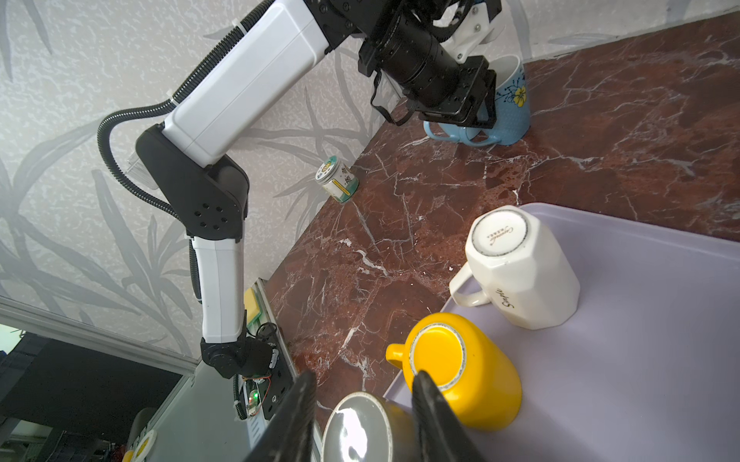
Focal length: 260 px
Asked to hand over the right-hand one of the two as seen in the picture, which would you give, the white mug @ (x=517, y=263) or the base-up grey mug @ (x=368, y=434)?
The white mug.
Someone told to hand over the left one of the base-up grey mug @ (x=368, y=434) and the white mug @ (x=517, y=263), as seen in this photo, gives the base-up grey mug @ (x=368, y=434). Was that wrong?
No.
